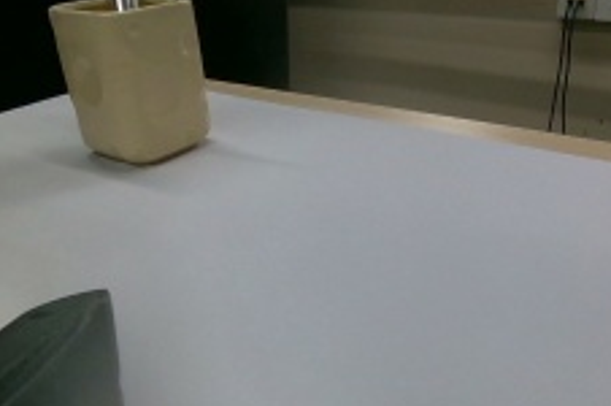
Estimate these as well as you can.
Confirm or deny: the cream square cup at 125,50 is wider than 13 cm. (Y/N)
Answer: N
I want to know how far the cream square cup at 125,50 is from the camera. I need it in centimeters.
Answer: 39.5
